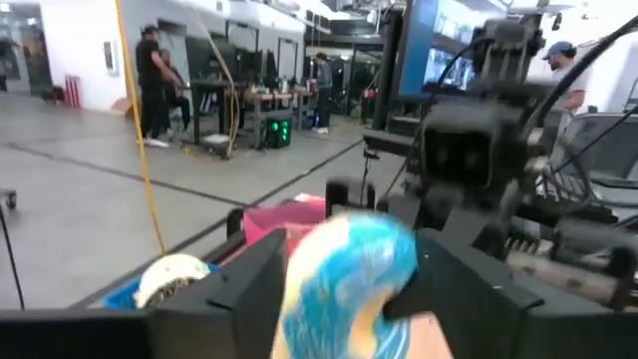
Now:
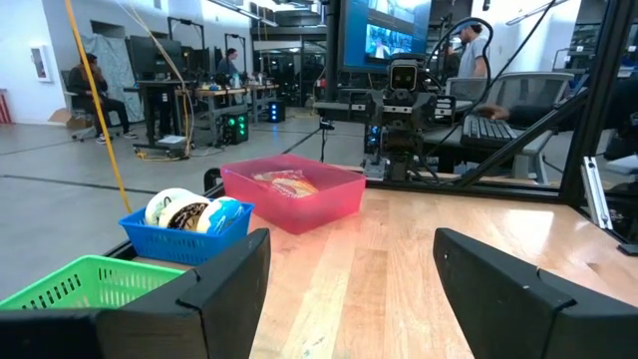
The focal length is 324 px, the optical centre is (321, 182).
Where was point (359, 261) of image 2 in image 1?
out of view
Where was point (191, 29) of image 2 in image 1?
[247, 32]
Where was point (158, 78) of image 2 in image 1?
[209, 78]
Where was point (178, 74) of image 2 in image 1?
[229, 75]
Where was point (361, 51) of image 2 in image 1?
[419, 78]
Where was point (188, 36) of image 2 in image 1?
[243, 38]
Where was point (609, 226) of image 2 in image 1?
out of view
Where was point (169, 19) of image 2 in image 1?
[227, 22]
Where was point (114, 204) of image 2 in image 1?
[153, 200]
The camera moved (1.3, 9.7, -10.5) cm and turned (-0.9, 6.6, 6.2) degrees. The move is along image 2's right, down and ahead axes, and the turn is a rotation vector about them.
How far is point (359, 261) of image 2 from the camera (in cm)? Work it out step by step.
In image 1: out of view, so can't triangulate
Depth ≈ 45.0 cm
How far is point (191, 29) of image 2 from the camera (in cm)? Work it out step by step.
In image 1: (247, 32)
Lens distortion: small
With the camera's turn undone = (247, 32) rotated by (0.9, -6.6, -6.2) degrees = (189, 31)
Shift in x = 189 − 191 = -2 px, too small to triangulate
Depth ≈ 517.2 cm
